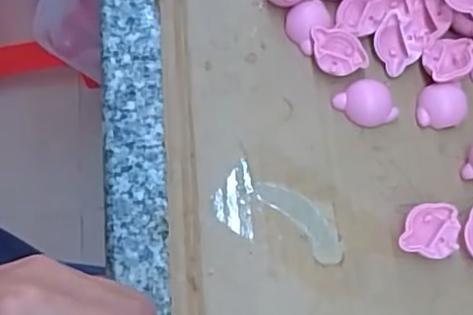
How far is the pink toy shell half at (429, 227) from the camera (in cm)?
31.7
